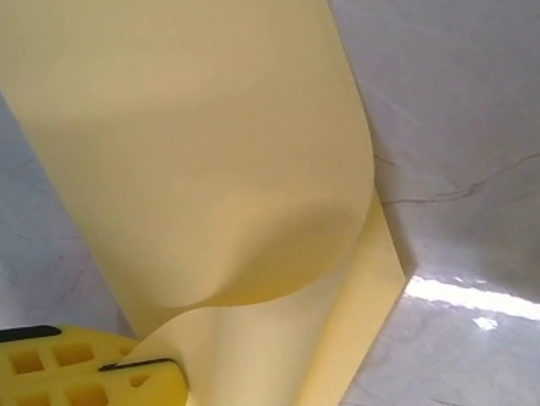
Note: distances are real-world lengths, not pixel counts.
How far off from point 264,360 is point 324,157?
0.195 feet

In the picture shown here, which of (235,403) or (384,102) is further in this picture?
(235,403)

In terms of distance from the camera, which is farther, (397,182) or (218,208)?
(218,208)

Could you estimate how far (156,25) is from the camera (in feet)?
0.43

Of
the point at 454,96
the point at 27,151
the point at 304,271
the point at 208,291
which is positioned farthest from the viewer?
the point at 27,151

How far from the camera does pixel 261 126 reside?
12.4cm

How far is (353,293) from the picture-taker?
0.12m

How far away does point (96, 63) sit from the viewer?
0.15 metres

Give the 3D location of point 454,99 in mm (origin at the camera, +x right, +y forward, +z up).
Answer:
(33, 99, 18)

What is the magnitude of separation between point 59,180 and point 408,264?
110mm

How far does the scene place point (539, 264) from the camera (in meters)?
0.10

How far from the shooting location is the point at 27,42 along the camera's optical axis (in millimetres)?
158

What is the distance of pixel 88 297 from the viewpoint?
0.19 meters

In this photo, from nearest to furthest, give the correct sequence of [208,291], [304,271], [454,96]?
1. [454,96]
2. [304,271]
3. [208,291]

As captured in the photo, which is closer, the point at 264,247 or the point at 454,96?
the point at 454,96

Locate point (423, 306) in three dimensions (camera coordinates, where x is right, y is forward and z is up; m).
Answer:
(0.033, 0.117, -0.022)

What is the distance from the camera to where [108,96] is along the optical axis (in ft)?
0.48

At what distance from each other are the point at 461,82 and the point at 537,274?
0.04 m

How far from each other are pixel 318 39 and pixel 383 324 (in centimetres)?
6.3

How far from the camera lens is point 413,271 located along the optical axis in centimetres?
11.6

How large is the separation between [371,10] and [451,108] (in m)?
0.02

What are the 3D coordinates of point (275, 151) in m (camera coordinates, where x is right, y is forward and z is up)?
(0.001, 0.125, 0.011)
